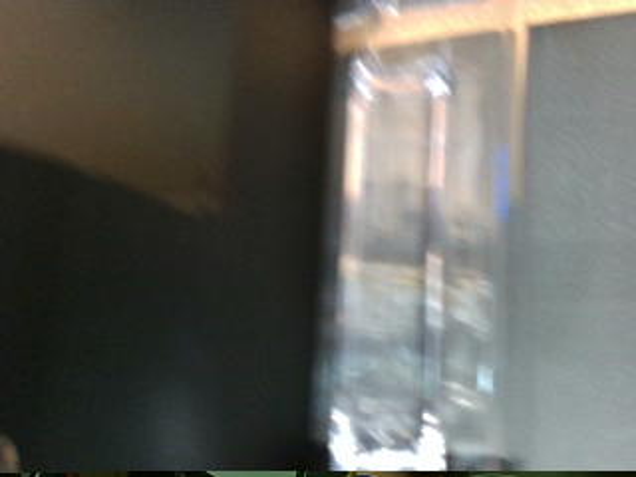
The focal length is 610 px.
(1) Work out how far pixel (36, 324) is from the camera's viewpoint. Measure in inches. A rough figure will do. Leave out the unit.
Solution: 4
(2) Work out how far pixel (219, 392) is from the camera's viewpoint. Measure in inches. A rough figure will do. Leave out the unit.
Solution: 6
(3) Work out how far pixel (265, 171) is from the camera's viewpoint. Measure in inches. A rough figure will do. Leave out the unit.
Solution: 7
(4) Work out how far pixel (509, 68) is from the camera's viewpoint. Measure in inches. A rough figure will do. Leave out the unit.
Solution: 17
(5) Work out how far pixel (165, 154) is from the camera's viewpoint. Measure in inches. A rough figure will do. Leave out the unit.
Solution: 5
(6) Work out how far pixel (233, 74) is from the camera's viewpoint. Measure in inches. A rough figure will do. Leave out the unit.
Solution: 7
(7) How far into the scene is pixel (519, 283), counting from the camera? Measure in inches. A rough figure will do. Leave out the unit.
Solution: 16
